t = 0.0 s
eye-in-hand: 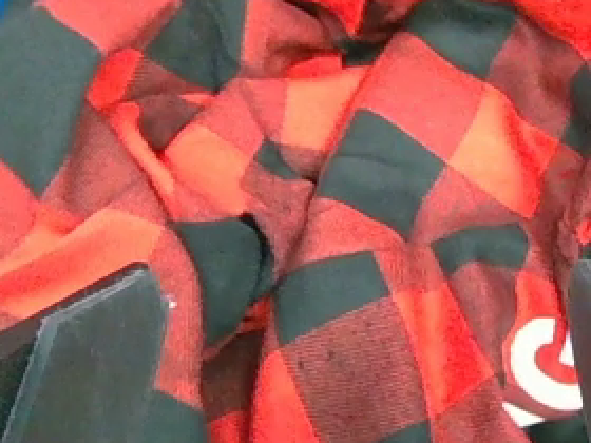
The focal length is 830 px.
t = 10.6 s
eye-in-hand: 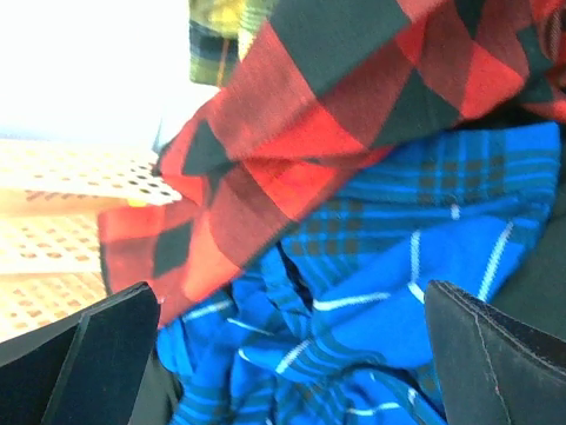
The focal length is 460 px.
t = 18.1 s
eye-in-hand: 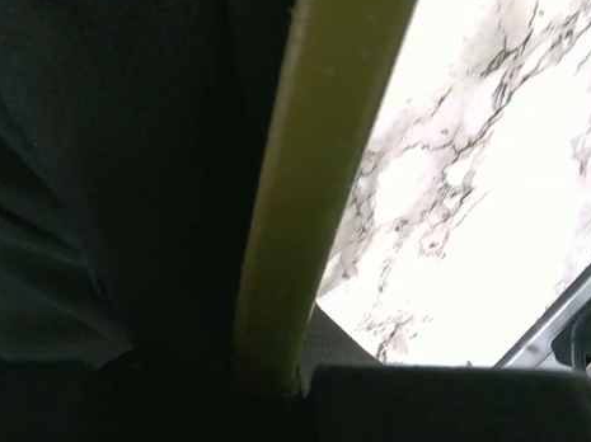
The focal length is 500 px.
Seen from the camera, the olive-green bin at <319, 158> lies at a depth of 5.3 cm.
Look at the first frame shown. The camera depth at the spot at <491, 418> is 23.9 cm.
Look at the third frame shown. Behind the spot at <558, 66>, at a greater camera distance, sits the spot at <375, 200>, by 4.4 cm.
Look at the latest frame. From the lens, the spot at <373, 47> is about 4.6 cm away.
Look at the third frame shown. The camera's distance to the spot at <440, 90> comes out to 20.9 cm.
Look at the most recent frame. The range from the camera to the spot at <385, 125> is 22.0 cm.
